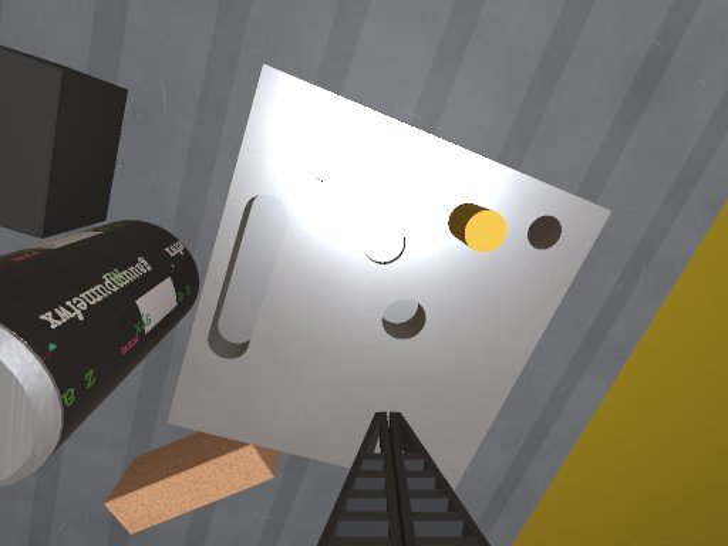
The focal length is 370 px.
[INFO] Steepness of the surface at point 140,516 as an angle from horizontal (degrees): 0
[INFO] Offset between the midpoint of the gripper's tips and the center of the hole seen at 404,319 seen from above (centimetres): 1.7
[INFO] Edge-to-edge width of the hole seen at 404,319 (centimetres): 1.9
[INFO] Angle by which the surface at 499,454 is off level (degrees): 0
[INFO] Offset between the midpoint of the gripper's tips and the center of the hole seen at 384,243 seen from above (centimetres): 4.5
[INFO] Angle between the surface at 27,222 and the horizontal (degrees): 0
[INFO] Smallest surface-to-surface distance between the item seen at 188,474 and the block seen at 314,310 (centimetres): 3.4
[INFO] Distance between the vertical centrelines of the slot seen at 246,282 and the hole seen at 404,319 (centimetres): 6.7
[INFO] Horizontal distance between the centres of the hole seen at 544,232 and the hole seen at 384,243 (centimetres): 6.5
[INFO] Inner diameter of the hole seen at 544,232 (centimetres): 1.4
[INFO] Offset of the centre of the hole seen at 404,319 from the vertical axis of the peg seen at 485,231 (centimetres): 4.8
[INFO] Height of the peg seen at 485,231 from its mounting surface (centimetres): 2.0
